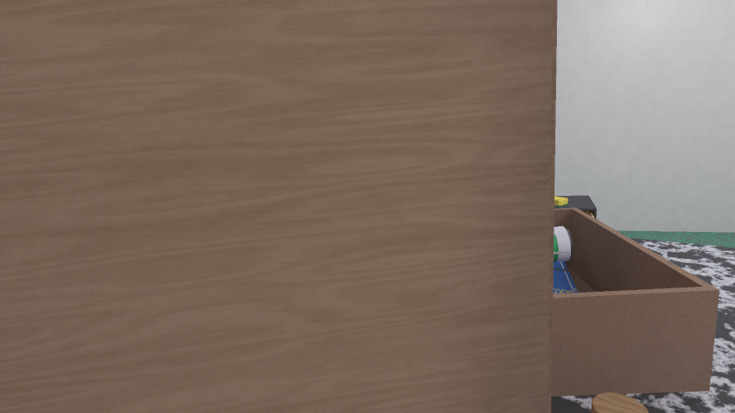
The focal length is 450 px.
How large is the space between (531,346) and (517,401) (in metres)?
0.043

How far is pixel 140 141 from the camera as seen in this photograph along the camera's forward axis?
0.816 feet

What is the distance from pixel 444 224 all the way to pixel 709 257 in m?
0.848

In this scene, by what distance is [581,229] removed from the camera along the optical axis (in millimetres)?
803

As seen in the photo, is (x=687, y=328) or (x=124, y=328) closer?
(x=124, y=328)

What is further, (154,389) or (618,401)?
(618,401)

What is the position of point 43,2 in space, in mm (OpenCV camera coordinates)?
(-162, -102, 228)

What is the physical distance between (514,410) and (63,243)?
312mm

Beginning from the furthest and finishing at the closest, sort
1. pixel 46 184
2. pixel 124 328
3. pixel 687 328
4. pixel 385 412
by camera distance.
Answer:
pixel 687 328 → pixel 385 412 → pixel 124 328 → pixel 46 184

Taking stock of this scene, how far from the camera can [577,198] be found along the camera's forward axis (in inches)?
88.73

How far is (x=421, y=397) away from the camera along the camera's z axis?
312mm

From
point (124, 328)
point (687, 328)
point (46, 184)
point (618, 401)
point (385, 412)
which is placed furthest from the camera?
point (687, 328)

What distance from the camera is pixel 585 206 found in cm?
208.9

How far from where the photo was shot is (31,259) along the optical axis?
9.92 inches

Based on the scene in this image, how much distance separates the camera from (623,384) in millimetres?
506

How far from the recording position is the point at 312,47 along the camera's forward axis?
0.253m

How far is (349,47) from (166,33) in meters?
0.098

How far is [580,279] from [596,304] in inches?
14.00

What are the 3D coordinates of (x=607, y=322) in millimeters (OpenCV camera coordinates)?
(259, 125, 491)

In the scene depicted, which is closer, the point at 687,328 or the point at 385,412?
the point at 385,412

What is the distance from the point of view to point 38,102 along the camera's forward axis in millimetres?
237

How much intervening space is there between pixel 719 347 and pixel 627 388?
17.7 cm

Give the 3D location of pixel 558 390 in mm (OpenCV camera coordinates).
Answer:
(215, 207, 512)
